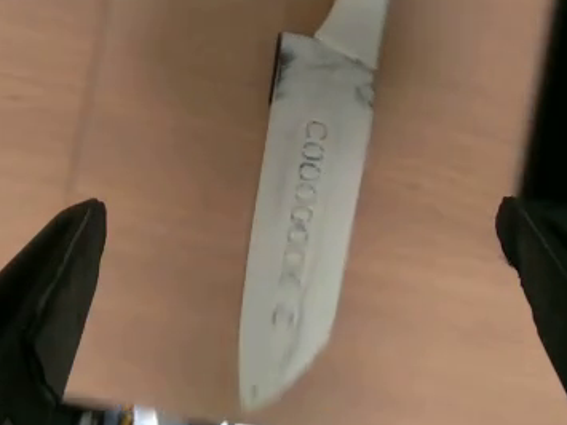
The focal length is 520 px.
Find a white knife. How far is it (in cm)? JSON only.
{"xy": [323, 90], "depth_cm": 22.6}
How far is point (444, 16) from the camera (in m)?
0.247
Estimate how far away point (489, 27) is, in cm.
24.8
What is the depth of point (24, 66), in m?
0.233
